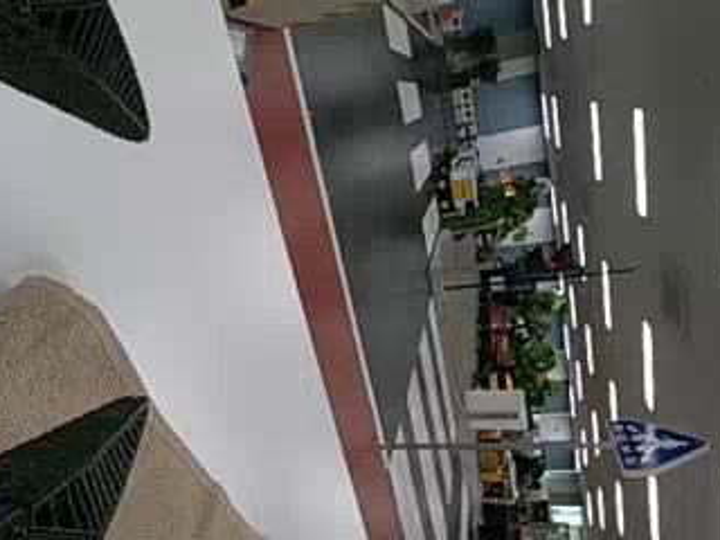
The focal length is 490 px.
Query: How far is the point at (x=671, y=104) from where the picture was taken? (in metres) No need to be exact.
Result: It's 4.69 metres away.
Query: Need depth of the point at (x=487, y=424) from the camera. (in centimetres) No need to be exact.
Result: Estimated at 744 centimetres.
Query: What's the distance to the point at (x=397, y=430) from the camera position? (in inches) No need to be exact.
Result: Its depth is about 163 inches.
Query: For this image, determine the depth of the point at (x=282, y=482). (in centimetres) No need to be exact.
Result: The camera is 48 centimetres from the point at (x=282, y=482).
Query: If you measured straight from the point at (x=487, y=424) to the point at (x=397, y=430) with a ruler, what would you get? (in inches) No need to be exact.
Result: It's about 150 inches.
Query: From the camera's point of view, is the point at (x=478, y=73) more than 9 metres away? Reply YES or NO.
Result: YES
